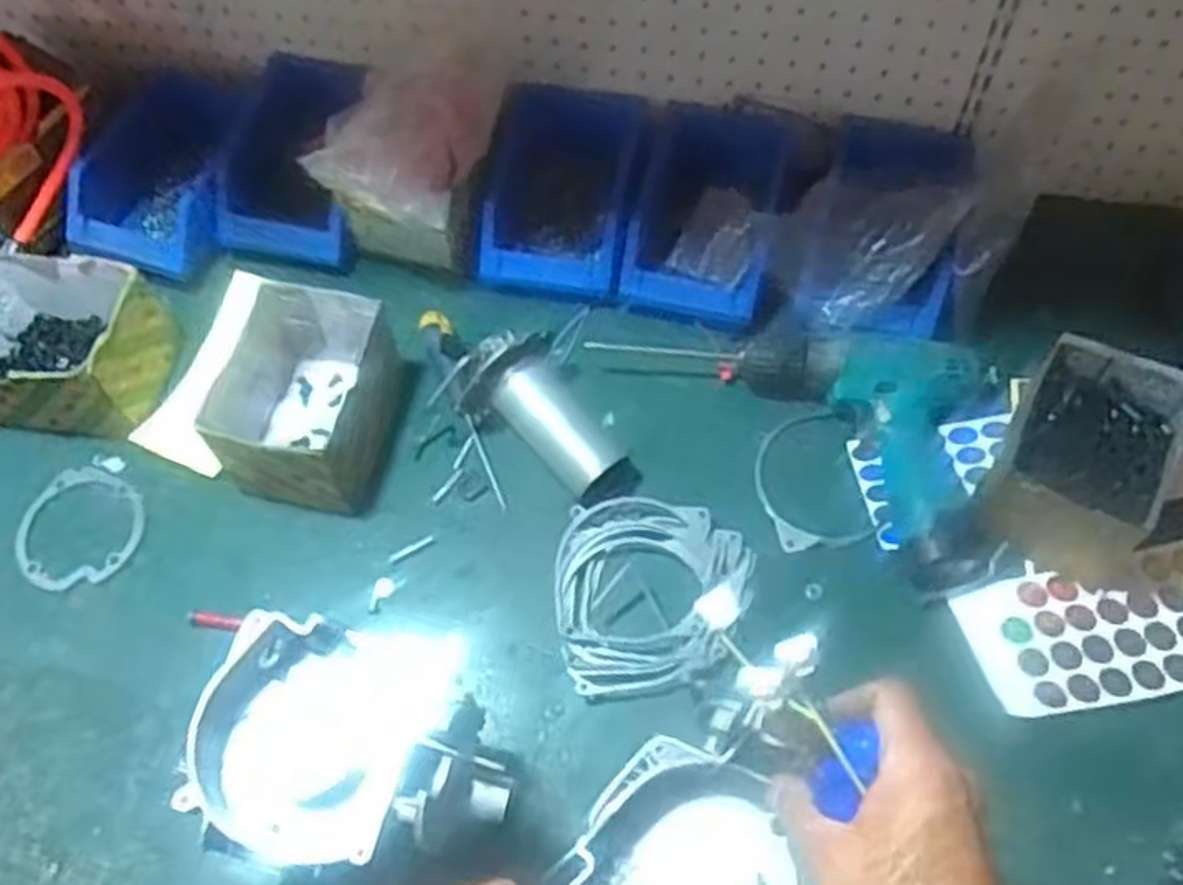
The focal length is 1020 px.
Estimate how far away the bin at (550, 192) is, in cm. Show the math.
Endpoints: (575, 88), (537, 293)
Real size ~ 17.9 cm
Size in the image = sqrt((575 - 537)**2 + (293 - 88)**2) = 208 px
Distance = focal length * real size / size in the image = 1020 * 17.9 / 208 = 87.8 cm
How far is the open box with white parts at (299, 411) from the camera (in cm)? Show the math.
Endpoints: (331, 289), (276, 501)
Real size ~ 17.4 cm
Size in the image = sqrt((331 - 276)**2 + (501 - 289)**2) = 219 px
Distance = focal length * real size / size in the image = 1020 * 17.4 / 219 = 81.0 cm
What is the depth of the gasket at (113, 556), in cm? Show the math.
Endpoints: (17, 528), (146, 528)
Real size ~ 10.3 cm
Size in the image = 146 - 17 = 129 px
Distance = focal length * real size / size in the image = 1020 * 10.3 / 129 = 81.4 cm
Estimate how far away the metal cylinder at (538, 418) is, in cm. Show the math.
Endpoints: (481, 341), (594, 504)
Real size ~ 15.5 cm
Size in the image = sqrt((594 - 481)**2 + (504 - 341)**2) = 198 px
Distance = focal length * real size / size in the image = 1020 * 15.5 / 198 = 79.8 cm
